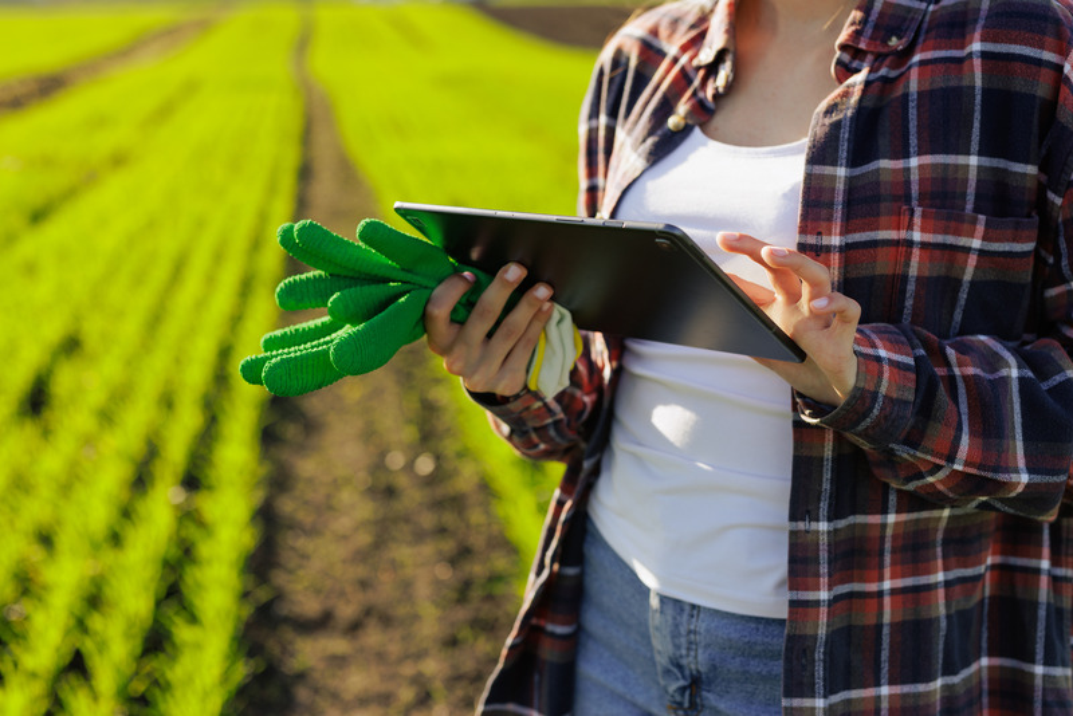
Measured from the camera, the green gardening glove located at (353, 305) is 32.6 inches away.
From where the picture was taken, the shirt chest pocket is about 33.1 inches away.
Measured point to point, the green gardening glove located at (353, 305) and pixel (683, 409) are 9.9 inches apart.
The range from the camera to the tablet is 32.1 inches.
